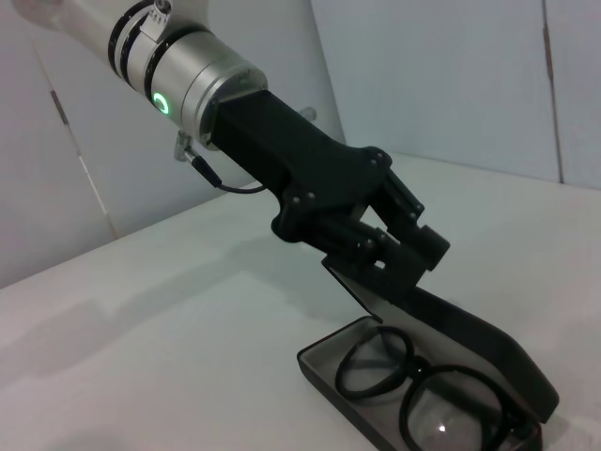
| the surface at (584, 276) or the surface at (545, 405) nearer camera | The surface at (545, 405) |
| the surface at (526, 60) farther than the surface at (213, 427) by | 17.8 centimeters |
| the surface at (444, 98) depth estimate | 68.0 centimeters |
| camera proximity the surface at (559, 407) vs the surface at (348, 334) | The surface at (559, 407) |
